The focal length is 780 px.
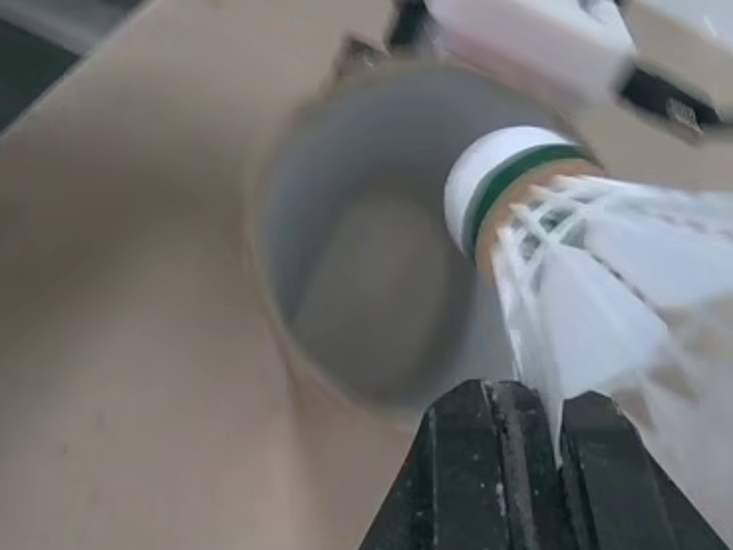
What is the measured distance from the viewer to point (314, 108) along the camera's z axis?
0.520 feet

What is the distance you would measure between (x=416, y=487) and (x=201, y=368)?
186 mm

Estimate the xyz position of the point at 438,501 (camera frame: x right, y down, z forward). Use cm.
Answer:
(0.6, 1.9, 6.5)

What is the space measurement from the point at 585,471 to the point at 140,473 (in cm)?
17.8

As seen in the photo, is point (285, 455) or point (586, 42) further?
point (285, 455)

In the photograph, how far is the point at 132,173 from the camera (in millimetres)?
290

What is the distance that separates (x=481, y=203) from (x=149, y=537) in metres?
0.134

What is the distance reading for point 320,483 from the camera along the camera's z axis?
23.4 centimetres

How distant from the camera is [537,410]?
7.9cm

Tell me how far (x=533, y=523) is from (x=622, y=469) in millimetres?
10

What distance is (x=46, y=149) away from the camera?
0.936ft

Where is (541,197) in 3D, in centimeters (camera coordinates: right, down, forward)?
(2.7, -1.2, 11.8)

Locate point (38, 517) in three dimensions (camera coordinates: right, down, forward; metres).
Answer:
(-0.084, 0.063, 0.205)

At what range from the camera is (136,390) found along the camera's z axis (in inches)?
9.28

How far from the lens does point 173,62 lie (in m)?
0.336

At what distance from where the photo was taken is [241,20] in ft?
1.208

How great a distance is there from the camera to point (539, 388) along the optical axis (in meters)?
0.092

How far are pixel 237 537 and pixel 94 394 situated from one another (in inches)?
2.32

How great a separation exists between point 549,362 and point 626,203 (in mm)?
27
